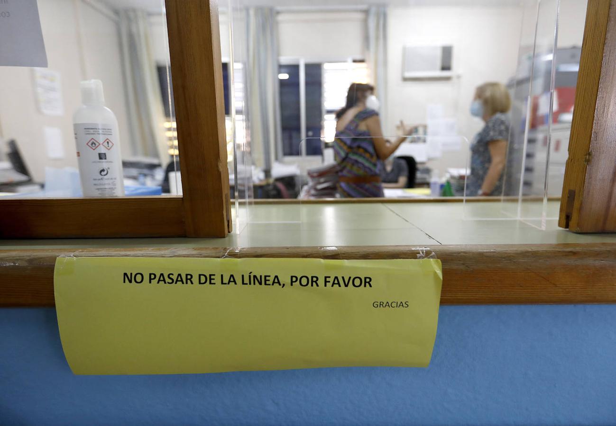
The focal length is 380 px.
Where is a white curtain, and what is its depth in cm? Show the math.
Location: (263, 86)
Opposite edges: (261, 7), (266, 170)
Span in the image = √((266 - 261)² + (170 - 7)²) = 163 px
True span ≈ 167.7 cm
Distance from the camera = focal length × true span / span in the image = 380 × 167.7 / 163 = 391.0 cm
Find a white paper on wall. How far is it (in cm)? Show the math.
Location: (49, 92)
Opposite edges: (42, 68), (55, 115)
Span in the image = √((55 - 42)² + (115 - 68)²) = 49 px
True span ≈ 27.3 cm
Distance from the camera = focal length × true span / span in the image = 380 × 27.3 / 49 = 211.7 cm
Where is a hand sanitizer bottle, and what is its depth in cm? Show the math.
Location: (97, 144)
Opposite edges: (88, 80), (105, 195)
Span in the image = √((105 - 88)² + (195 - 80)²) = 116 px
True span ≈ 21.9 cm
Distance from the camera = focal length × true span / span in the image = 380 × 21.9 / 116 = 71.7 cm
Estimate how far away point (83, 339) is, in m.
0.617
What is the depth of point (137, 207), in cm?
69.0
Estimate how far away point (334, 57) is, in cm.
387.7
